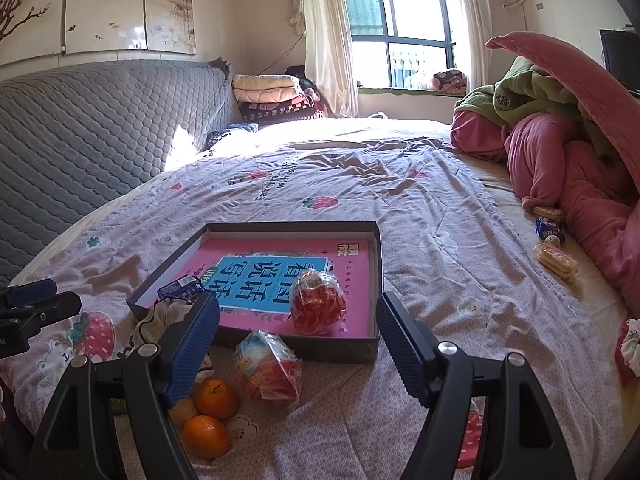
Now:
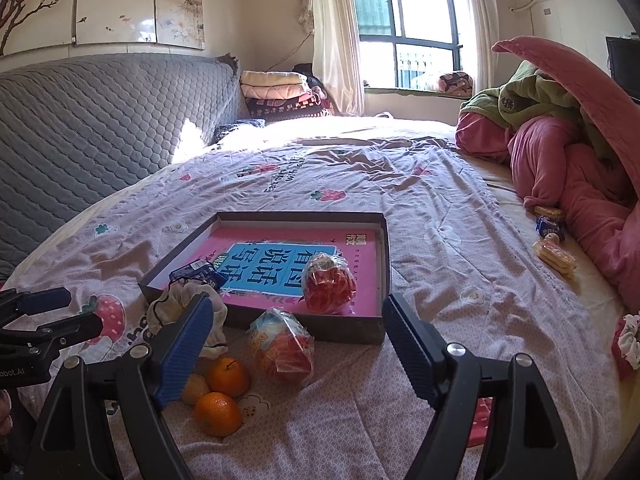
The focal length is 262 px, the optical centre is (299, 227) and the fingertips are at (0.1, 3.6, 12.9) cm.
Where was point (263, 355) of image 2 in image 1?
[248, 380]
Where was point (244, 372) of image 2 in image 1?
[232, 395]
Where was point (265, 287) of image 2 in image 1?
[253, 303]
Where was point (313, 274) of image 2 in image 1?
[300, 293]
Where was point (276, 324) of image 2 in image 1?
[260, 349]
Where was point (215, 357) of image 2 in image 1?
[201, 380]
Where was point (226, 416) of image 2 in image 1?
[214, 440]
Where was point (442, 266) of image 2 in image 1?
[438, 277]
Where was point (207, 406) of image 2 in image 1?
[194, 430]
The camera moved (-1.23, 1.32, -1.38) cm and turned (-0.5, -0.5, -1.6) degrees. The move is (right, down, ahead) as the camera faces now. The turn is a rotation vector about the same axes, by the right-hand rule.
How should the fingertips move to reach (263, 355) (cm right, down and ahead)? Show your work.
Same point in image 1: (248, 380)
Lens distortion: too large to triangulate
Depth ≈ 18.3 cm
Right of the camera ≈ -2.7 cm
Down from the camera ≈ 9.8 cm
Offset = (right, down, depth) − fingertips = (-2.7, 9.8, 18.3) − (0.1, 3.6, 12.9) = (-2.8, 6.2, 5.4) cm
Is that point where the fingertips would close? no
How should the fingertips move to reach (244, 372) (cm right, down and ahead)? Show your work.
Same point in image 1: (232, 395)
Lens distortion: too large to triangulate
Depth ≈ 20.0 cm
Right of the camera ≈ -4.8 cm
Down from the camera ≈ 12.7 cm
Offset = (right, down, depth) − fingertips = (-4.8, 12.7, 20.0) − (0.1, 3.6, 12.9) = (-4.9, 9.1, 7.1) cm
Is that point where the fingertips would close? no
